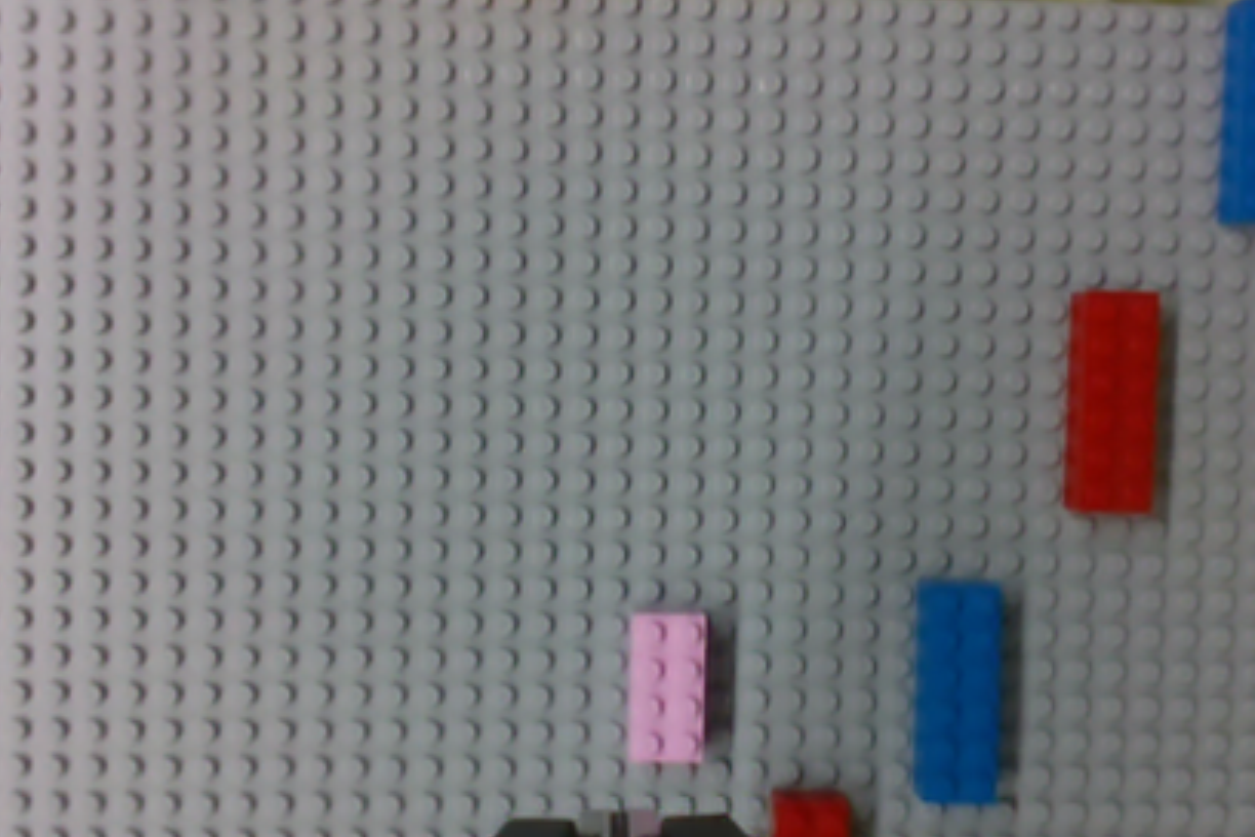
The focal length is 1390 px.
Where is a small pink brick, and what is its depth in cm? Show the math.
Position in the image: (669, 635)
Edges: (667, 616), (667, 761)
Size in pixels = 761 − 616 = 145 px
Physical size ≈ 3.1 cm
Depth = focal length × physical size ÷ size in pixels = 1390 × 3.1 ÷ 145 = 29.7 cm
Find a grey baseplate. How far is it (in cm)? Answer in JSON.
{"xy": [290, 336], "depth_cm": 29.5}
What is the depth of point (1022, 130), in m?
0.300
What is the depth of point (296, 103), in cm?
29.3
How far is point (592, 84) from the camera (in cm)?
29.6
